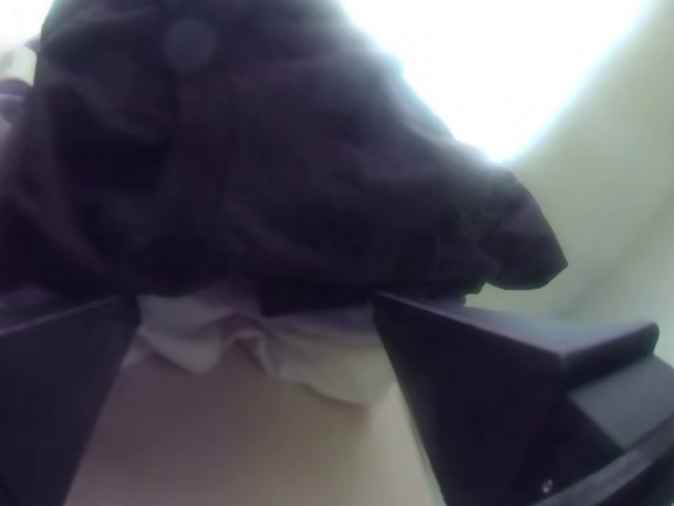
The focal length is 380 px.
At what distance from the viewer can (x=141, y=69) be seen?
104 millimetres

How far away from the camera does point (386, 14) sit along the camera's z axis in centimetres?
54.0

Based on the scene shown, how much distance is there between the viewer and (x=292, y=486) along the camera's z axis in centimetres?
17.8

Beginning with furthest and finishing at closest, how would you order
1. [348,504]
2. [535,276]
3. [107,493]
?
[535,276], [348,504], [107,493]

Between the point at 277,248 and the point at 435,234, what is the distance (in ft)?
0.28

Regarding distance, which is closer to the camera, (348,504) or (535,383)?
(535,383)

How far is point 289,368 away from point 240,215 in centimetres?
12.6

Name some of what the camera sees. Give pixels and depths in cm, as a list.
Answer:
- dark cloth (227,174): 12.9 cm

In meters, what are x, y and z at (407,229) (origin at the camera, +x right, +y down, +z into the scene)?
(0.034, -0.010, 0.179)

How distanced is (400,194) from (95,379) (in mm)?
139

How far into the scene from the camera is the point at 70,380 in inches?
2.46

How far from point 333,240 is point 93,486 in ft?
0.46

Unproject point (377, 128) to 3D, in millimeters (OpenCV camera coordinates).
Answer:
(20, -56, 169)

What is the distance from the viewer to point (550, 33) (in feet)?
1.98

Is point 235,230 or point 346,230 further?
point 346,230

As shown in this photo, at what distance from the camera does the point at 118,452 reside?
12.0 centimetres

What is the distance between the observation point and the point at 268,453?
0.18 metres

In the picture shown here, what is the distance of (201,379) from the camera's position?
0.598ft
